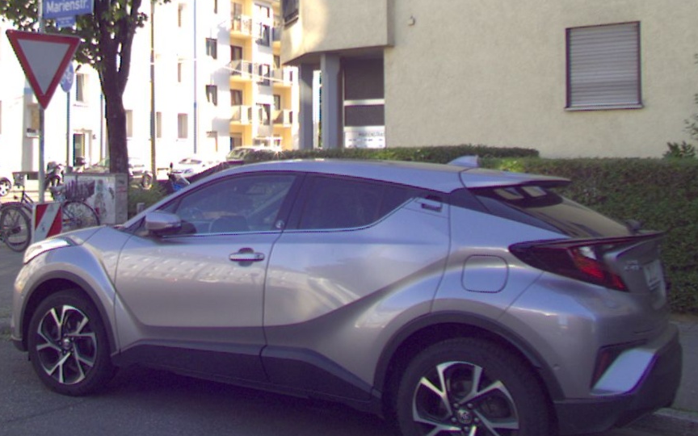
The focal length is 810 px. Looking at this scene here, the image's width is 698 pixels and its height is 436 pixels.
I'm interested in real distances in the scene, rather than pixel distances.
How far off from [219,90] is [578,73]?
39296 millimetres

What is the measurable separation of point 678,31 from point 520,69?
73.5 inches

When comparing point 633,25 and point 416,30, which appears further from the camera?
point 416,30

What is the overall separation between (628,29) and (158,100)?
3478 cm

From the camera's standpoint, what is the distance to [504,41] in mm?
11251

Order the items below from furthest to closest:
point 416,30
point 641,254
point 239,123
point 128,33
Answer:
point 239,123 → point 128,33 → point 416,30 → point 641,254

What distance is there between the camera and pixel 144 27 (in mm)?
14741

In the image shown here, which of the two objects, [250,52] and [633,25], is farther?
[250,52]

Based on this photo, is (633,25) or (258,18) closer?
(633,25)

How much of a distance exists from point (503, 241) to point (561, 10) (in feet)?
25.2

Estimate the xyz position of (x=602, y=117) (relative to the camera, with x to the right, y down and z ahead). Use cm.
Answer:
(310, -126, 1074)

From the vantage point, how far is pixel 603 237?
4.15m

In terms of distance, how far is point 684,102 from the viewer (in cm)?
1029

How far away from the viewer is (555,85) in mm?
10972

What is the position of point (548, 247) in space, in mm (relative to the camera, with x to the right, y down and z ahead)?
(868, 117, 3881)

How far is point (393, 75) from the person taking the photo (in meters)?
14.9

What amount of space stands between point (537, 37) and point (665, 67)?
1.56 metres

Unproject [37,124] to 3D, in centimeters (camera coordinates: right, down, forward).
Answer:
(-1404, -402, 3456)

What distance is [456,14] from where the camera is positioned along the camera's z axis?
1155 centimetres

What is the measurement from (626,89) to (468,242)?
730 centimetres

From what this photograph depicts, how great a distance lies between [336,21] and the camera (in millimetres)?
12273

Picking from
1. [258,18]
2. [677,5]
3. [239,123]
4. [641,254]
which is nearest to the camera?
[641,254]

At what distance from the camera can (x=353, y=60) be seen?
15160 mm
